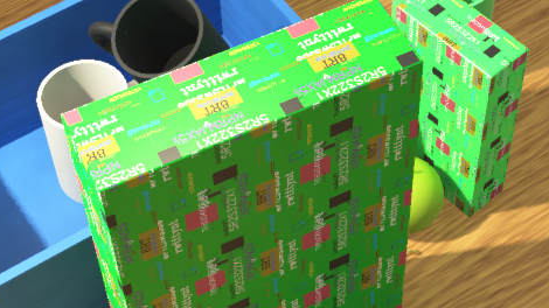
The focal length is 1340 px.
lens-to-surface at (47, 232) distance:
1.05 m
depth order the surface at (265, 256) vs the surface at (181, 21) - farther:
the surface at (181, 21)
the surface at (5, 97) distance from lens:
1.06 m
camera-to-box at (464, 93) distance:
0.94 m
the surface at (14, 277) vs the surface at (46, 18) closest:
the surface at (14, 277)
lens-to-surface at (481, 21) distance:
0.94 m
